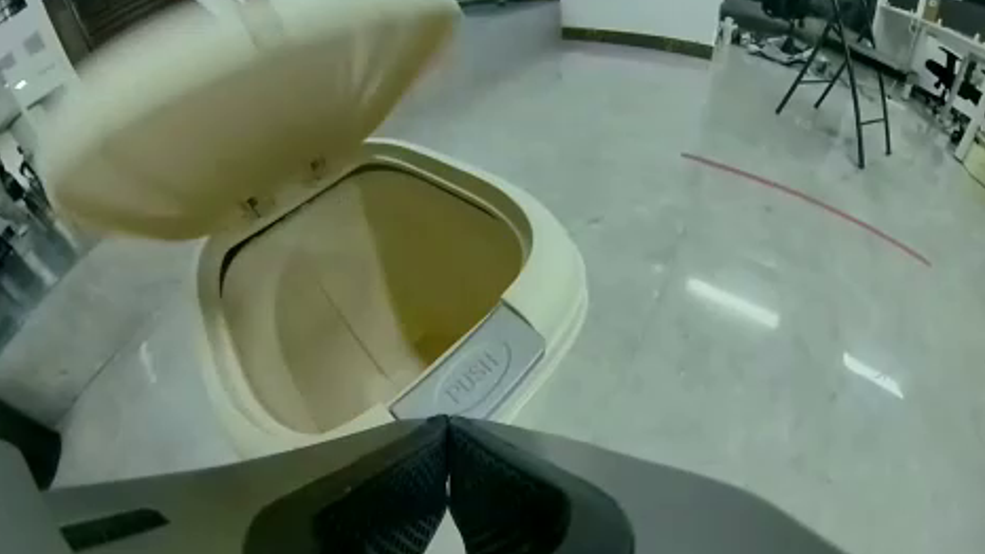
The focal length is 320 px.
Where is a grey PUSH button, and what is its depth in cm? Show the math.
Pixel: (491, 360)
Endpoints: (448, 355), (496, 406)
Size in the image = sqrt((496 - 448)^2 + (406 - 355)^2) = 70 px
Real size ≈ 2.9 cm
Distance = focal length * real size / size in the image = 320 * 2.9 / 70 = 13.3 cm
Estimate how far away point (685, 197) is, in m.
0.697
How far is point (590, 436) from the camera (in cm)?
41.5
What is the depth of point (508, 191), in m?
0.198
